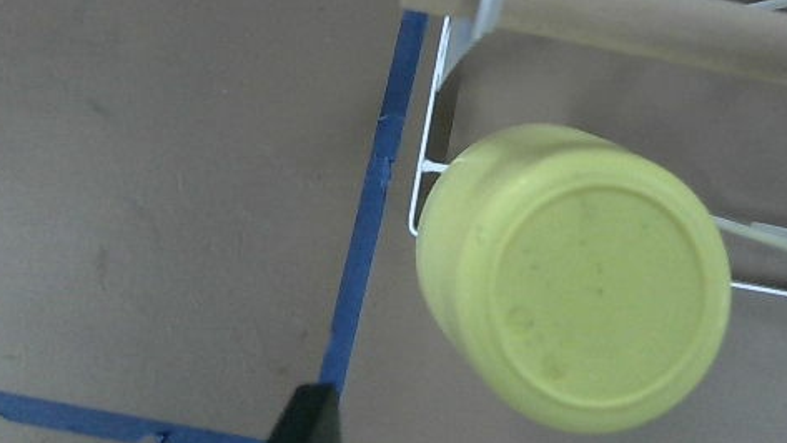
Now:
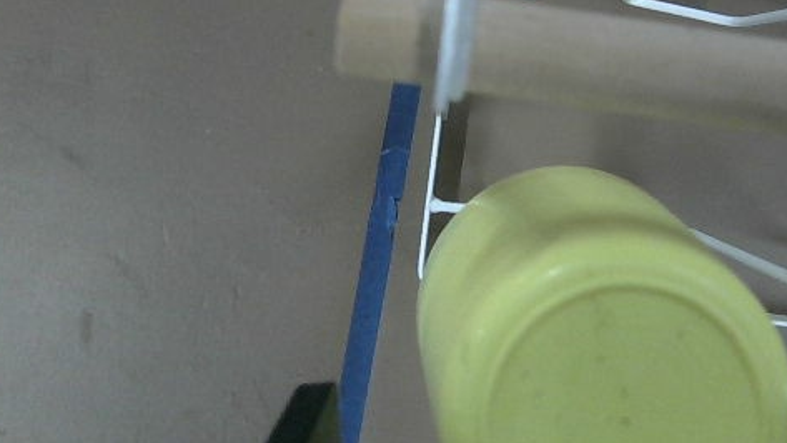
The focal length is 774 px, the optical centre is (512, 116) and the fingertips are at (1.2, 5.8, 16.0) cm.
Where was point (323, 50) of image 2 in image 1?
[334, 24]
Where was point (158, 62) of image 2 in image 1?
[182, 27]
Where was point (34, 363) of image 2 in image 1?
[49, 294]
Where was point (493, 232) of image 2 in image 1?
[495, 158]
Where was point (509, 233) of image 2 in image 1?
[510, 156]
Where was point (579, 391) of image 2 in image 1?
[566, 266]
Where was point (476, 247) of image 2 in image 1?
[481, 169]
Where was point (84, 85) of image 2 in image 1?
[112, 44]
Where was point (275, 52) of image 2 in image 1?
[289, 23]
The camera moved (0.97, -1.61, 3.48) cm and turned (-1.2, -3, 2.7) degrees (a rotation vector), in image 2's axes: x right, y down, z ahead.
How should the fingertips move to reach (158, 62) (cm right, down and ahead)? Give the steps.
Match in image 1: (182, 27)
Lens distortion: small
With the camera's turn undone = (182, 27) rotated by (1.2, 3, -2.7) degrees = (224, 27)
Parallax in x = 224 - 158 = 66 px
Pixels from centre = 224 - 512 = -288 px
Depth = (focal length · move right - pixels from centre · move ahead) / parallax = (774 · 0.97 - (-288) · 3.48) / 66 = (750.78 - (-1002.24)) / 66 = 1753.02 / 66 = 26.6 cm
Right of the camera = (x - centre x) · depth / focal length = (158 - 512) · 26.6 / 774 = -12.2 cm
Down from the camera = (y - centre y) · depth / focal length = (62 - 116) · 26.6 / 774 = -1.9 cm
From the fingertips = (right, down, depth) - fingertips = (-12.2, -1.9, 26.6) - (1.2, 5.8, 16.0) = (-13.4, -7.7, 10.6) cm
Between the fingers? no
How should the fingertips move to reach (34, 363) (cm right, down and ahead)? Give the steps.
Match in image 1: (49, 294)
Lens distortion: small
With the camera's turn undone = (49, 294) rotated by (1.2, 3, -2.7) degrees = (113, 292)
Parallax in x = 113 - 34 = 79 px
Pixels from centre = 113 - 512 = -399 px
Depth = (focal length · move right - pixels from centre · move ahead) / parallax = (774 · 0.97 - (-399) · 3.48) / 79 = (750.78 - (-1388.52)) / 79 = 2139.3 / 79 = 27.1 cm
Right of the camera = (x - centre x) · depth / focal length = (34 - 512) · 27.1 / 774 = -16.7 cm
Down from the camera = (y - centre y) · depth / focal length = (363 - 116) · 27.1 / 774 = 8.6 cm
From the fingertips = (right, down, depth) - fingertips = (-16.7, 8.6, 27.1) - (1.2, 5.8, 16.0) = (-17.9, 2.8, 11.1) cm
Between the fingers? no
